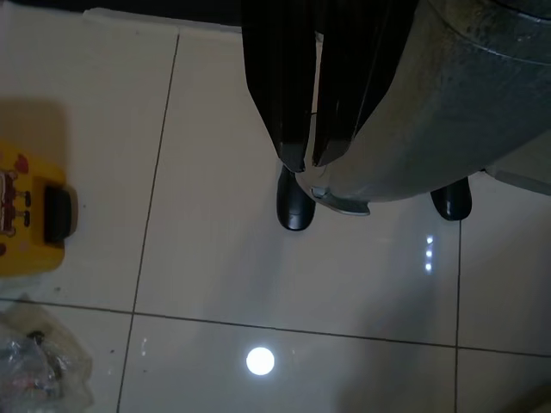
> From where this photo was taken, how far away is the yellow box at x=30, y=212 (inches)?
20.0 inches
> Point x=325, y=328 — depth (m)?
0.617 metres
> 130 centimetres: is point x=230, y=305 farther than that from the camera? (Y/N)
N
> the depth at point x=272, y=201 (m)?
0.630 metres
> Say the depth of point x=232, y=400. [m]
0.597 metres
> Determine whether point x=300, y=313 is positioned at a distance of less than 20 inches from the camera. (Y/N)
N
